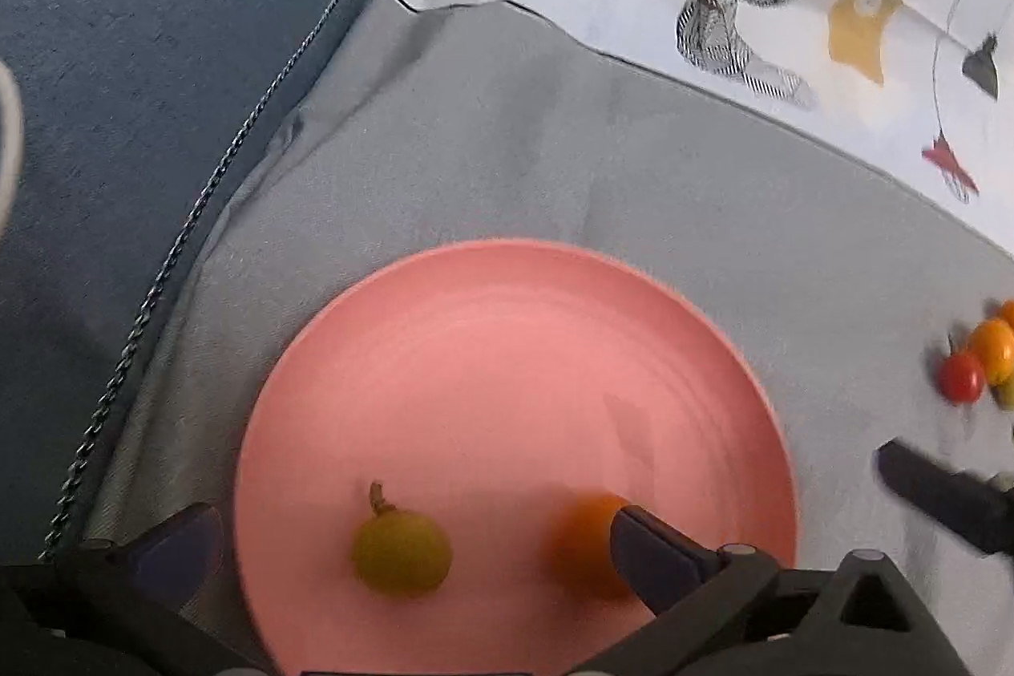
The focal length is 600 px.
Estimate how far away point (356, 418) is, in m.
0.204
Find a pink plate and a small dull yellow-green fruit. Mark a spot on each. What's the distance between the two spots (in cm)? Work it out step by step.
Pink plate: at (505, 378), depth: about 21.9 cm
Small dull yellow-green fruit: at (402, 556), depth: about 17.6 cm
Difference in the image plane: about 6.5 cm
Depth difference = 21.9 - 17.6 = 4.3 cm
Straight-line distance = sqrt(difference in the image plane^2 + depth difference^2) = sqrt(6.5^2 + 4.3^2) = 7.8 cm
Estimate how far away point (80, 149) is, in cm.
13.8
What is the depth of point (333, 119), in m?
0.271
